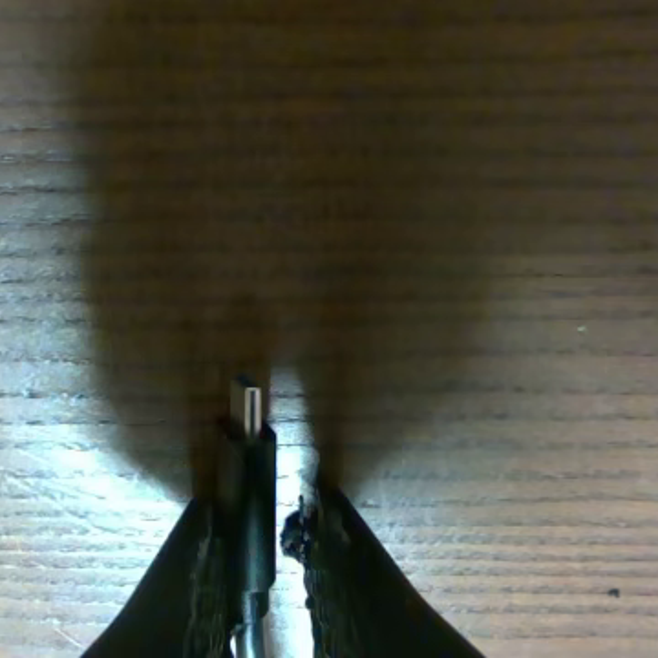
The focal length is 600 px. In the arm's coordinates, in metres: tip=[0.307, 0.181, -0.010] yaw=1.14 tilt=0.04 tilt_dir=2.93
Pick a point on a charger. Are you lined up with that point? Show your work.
Charger: at (247, 439)
Where the gripper would land: (249, 543)
Offset right in the image ≈ 0.000 m
Offset up in the image ≈ 0.020 m
Image right, in the arm's axes = (cos(yaw), sin(yaw)) = (cos(1.14), sin(1.14)) = (0.418, 0.909)
Image up, in the arm's axes = (-sin(yaw), cos(yaw)) = (-0.909, 0.418)
Move = offset right · image right + offset up · image up = 0.000 · (0.418, 0.909) + 0.020 · (-0.909, 0.418) = (-0.018, 0.008) m
Goal = tip + move = (0.307, 0.181) + (-0.018, 0.008) = (0.289, 0.189) m
Distance to move = √((-0.018)² + 0.008²) = 0.01970 m
Lined up (within 0.02 m)? 0.01970 < 0.02, so yes
